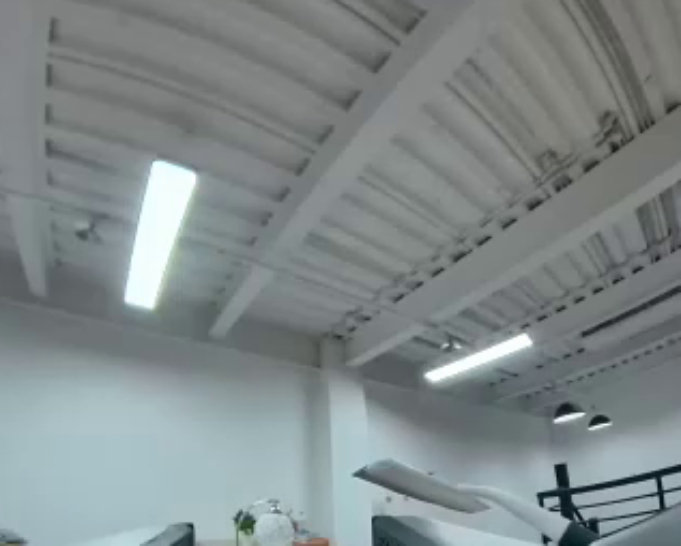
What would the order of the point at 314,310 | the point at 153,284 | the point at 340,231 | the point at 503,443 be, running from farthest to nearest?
the point at 503,443 > the point at 314,310 > the point at 340,231 > the point at 153,284

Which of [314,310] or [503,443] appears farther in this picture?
[503,443]

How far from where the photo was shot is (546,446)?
671.1 centimetres

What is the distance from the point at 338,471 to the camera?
292.4cm

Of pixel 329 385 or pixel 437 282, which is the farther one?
pixel 329 385

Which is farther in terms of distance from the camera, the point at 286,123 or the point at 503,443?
the point at 503,443

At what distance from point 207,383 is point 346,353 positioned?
173.2 centimetres

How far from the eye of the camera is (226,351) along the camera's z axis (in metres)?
3.140

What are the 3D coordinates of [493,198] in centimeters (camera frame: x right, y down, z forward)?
(113.8, -58.6, 244.1)

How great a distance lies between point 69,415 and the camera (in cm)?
189.9

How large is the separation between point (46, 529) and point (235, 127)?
314.6cm

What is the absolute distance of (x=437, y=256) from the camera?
291.8cm

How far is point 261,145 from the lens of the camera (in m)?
1.940

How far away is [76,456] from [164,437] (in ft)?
2.536

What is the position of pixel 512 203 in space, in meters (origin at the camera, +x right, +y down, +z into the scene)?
(1.310, -0.574, 2.466)

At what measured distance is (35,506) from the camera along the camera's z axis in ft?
4.440

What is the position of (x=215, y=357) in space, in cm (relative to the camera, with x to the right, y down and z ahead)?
(-125.9, 82.6, 303.2)

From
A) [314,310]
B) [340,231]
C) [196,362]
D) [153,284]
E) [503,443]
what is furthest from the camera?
[503,443]

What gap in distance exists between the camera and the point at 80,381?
210.4 centimetres

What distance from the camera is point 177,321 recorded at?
2901 millimetres

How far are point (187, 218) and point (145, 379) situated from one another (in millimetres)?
1499

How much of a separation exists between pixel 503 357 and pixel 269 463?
13.436 ft

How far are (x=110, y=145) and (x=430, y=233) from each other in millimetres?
2323
